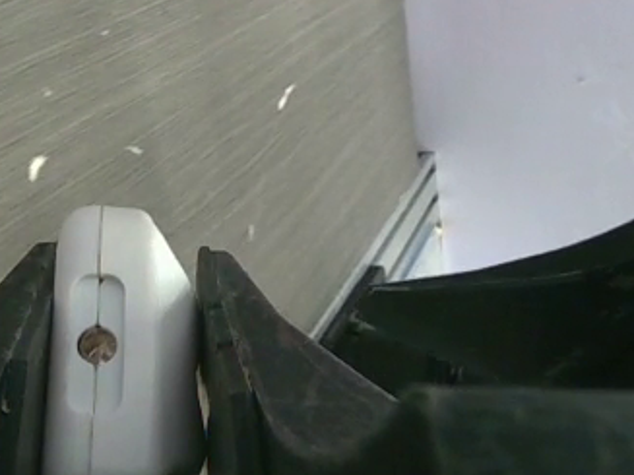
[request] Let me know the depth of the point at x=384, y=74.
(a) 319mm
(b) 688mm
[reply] (b) 688mm
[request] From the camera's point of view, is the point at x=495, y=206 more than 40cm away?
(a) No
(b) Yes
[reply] (b) Yes
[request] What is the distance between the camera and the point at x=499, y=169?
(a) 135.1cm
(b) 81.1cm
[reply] (b) 81.1cm
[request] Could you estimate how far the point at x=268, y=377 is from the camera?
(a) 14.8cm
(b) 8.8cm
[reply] (b) 8.8cm
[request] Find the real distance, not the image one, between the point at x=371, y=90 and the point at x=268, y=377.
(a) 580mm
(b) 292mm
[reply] (a) 580mm
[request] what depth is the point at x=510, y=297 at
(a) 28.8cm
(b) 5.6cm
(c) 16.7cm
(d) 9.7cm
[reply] (a) 28.8cm
